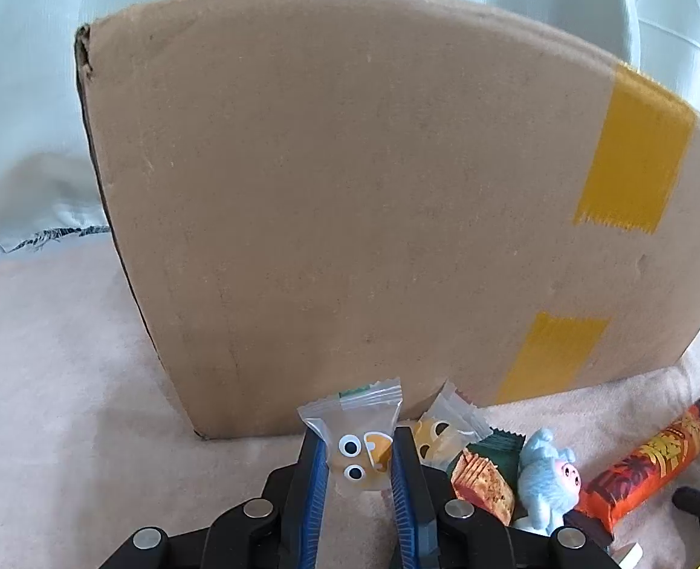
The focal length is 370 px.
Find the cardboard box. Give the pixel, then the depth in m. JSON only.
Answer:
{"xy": [381, 207], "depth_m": 0.108}

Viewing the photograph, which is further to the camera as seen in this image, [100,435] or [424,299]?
[100,435]

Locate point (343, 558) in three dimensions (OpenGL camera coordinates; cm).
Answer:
(-0.4, -12.5, -13.8)

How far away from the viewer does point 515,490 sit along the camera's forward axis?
0.128m

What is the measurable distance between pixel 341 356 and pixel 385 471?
5.1cm

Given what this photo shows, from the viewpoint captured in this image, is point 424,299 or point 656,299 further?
point 656,299

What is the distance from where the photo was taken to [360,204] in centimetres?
10.7

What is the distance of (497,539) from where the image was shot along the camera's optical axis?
59mm

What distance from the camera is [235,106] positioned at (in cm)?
8.4

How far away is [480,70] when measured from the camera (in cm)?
8.4

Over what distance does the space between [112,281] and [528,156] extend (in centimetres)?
35.8

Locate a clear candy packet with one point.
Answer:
[360,441]

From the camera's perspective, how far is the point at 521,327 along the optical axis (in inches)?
6.01

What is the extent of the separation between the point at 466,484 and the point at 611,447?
14.7cm

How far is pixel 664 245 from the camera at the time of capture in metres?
0.131

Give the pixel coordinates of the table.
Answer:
[20, 400]

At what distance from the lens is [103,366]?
227 millimetres

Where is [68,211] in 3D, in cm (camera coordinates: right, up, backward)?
(-29.0, 8.7, -30.1)

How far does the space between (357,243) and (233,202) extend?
40 mm

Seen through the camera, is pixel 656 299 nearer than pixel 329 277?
No
